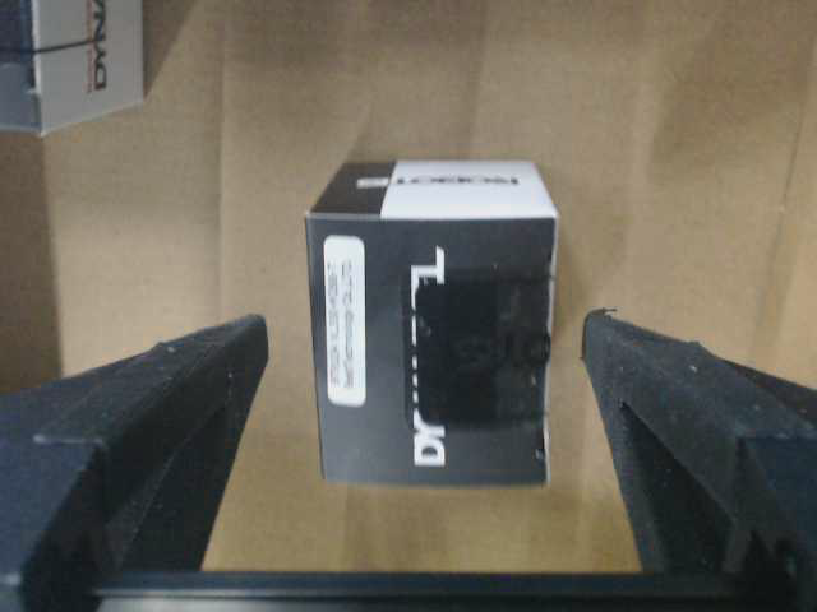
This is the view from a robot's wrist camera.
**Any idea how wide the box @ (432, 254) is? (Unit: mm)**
46 millimeters.

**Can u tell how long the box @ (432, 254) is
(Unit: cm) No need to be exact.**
8 centimeters.

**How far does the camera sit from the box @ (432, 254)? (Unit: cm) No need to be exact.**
15 centimeters.

